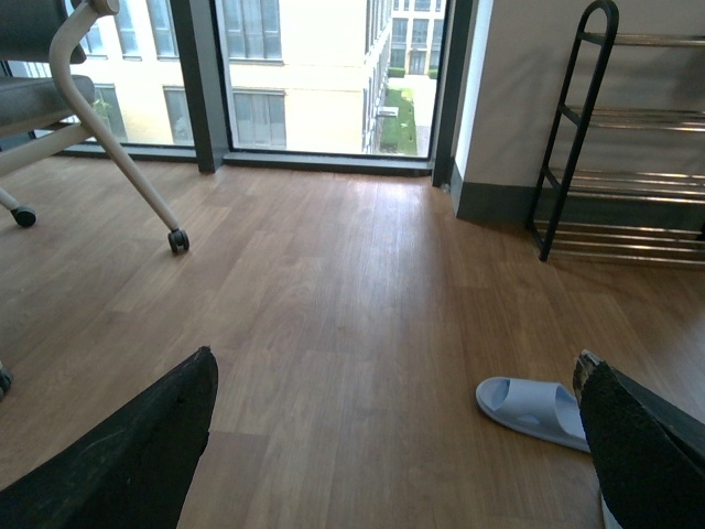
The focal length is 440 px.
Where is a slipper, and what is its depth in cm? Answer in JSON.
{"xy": [534, 407], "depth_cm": 64.0}
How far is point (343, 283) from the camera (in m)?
1.00
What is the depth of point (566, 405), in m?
0.64
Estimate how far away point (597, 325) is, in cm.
87.2
